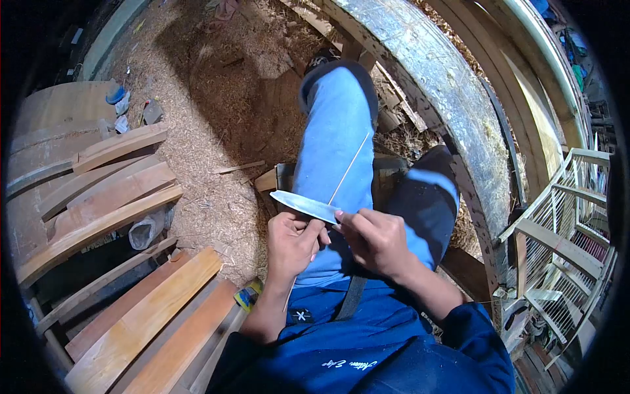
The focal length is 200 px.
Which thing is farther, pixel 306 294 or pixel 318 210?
pixel 306 294

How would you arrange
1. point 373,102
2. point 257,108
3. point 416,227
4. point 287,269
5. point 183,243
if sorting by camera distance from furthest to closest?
point 183,243 → point 257,108 → point 416,227 → point 373,102 → point 287,269

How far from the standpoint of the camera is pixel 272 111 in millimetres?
819

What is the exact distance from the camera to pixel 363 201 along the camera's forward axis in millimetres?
325

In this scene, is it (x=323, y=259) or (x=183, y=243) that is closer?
(x=323, y=259)

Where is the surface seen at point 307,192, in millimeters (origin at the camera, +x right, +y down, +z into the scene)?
(-14, -12, 315)

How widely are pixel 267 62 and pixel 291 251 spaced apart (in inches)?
34.81

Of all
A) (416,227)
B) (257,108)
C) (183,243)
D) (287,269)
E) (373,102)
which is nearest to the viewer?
(287,269)

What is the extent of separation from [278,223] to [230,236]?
2.234 feet

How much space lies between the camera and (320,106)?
0.988 feet

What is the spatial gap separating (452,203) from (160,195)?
44.41 inches

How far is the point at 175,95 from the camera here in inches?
31.91

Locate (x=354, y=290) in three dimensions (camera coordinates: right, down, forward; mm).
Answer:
(64, 148, 304)

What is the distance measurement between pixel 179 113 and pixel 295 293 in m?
1.054

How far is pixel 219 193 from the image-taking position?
32.48 inches

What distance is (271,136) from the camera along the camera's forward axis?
0.830 meters

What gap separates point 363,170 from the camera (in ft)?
1.030

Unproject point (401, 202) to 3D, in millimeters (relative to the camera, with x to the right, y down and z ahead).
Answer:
(197, 5, 436)

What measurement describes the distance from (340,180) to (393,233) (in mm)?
108

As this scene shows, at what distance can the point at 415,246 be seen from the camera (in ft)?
1.214

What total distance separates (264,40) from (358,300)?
1071 millimetres

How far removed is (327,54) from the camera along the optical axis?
0.630 m

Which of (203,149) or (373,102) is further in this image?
(203,149)
